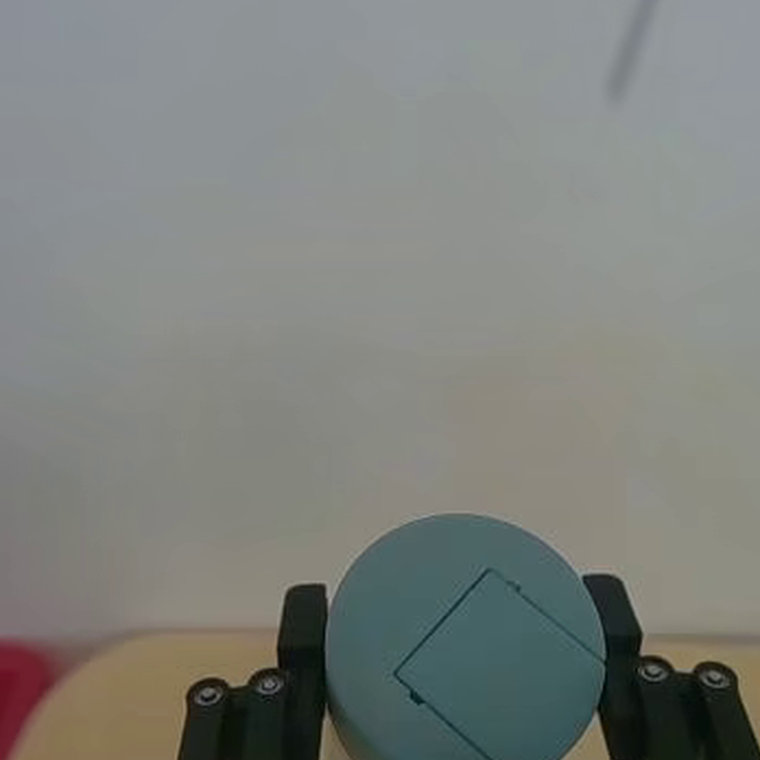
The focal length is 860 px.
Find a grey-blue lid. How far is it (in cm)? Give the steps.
Pixel: (461, 643)
Endpoints: (326, 654), (606, 654)
Apparent span = 606 - 326 = 280 px
True span ~ 4.8 cm
Distance = focal length * true span / apparent span = 860 * 4.8 / 280 = 14.7 cm
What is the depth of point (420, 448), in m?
0.319
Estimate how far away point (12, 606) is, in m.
0.368
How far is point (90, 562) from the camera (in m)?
0.354
